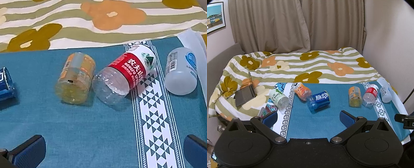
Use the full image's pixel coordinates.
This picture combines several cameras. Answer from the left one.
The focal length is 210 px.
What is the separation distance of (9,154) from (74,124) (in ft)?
0.892

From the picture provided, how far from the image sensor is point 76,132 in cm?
35.4

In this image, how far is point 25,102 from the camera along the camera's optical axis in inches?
15.93

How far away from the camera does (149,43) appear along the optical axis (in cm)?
53.3

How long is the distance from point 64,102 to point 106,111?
0.266 ft

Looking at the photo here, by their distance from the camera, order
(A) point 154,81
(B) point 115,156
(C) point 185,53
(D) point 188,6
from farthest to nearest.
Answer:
(D) point 188,6 → (A) point 154,81 → (C) point 185,53 → (B) point 115,156

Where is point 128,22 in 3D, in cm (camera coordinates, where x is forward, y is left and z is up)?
(88.3, -10.6, 26.0)

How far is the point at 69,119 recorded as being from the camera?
0.373m

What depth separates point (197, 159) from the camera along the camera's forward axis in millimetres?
108

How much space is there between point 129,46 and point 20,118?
0.295m

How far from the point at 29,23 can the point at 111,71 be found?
0.760m

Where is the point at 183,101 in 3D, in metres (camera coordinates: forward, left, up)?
(0.380, -0.147, -0.031)

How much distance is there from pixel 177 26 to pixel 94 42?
0.345 meters

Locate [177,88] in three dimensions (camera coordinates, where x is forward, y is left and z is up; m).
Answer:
(0.375, -0.132, -0.007)

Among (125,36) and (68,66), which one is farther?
(125,36)

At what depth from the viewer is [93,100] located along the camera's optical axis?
39.7 cm

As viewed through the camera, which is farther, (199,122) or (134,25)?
(134,25)

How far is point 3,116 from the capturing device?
0.385 m

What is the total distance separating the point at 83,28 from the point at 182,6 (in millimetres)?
481

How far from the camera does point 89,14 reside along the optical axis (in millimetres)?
895

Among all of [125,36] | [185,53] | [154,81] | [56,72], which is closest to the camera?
[185,53]

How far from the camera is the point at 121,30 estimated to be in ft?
2.768

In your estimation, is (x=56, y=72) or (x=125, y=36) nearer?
(x=56, y=72)
